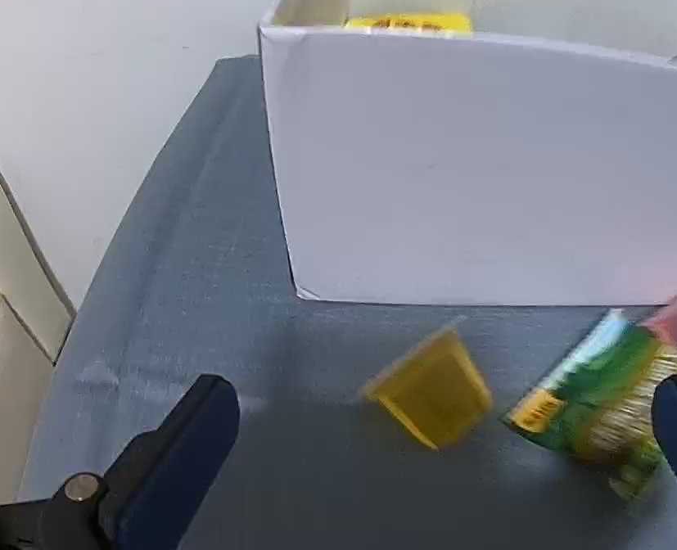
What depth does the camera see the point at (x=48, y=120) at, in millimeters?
Around 491 mm.
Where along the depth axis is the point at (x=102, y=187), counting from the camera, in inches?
The point at (x=102, y=187) sits about 22.0 in away.
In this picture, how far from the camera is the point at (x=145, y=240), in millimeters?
242 mm.
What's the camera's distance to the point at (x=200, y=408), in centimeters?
About 9.9 cm from the camera.
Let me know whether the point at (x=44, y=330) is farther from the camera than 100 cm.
no
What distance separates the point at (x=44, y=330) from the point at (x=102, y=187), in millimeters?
Best guess: 284 mm.
